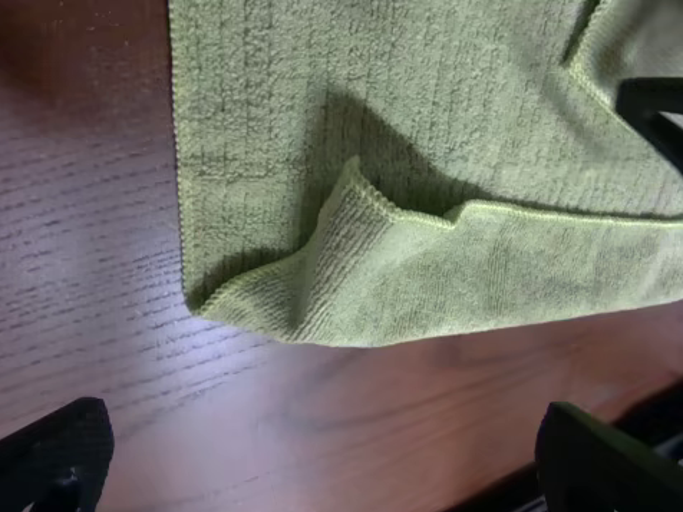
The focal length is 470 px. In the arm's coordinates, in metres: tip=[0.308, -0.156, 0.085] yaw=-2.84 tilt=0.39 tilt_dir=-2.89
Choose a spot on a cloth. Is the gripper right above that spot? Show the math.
Cloth: at (425, 195)
Where the gripper would land: (218, 238)
Gap right in the picture ≈ 0.089 m
Gap up in the picture ≈ 0.007 m
Picture right, in the arm's axes = (cos(yaw), sin(yaw)) = (cos(-2.84), sin(-2.84)) = (-0.955, -0.297)
Picture up, in the arm's axes = (-sin(yaw), cos(yaw)) = (0.297, -0.955)
Move = gap right × picture right + gap up × picture up = 0.089 × (-0.955, -0.297) + 0.007 × (0.297, -0.955) = (-0.083, -0.033) m
Goal = tip + move = (0.308, -0.156) + (-0.083, -0.033) = (0.225, -0.189) m
Length of the move = √((-0.083)² + (-0.033)²) = 0.089 m
Lined up (within 0.02 m)? 0.089 ≥ 0.02, so no
